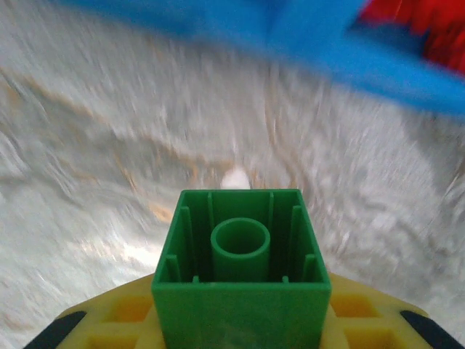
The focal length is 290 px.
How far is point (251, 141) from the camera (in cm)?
18.8
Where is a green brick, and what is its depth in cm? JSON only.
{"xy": [254, 291], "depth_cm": 5.4}
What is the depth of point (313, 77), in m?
0.19
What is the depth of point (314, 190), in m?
0.21
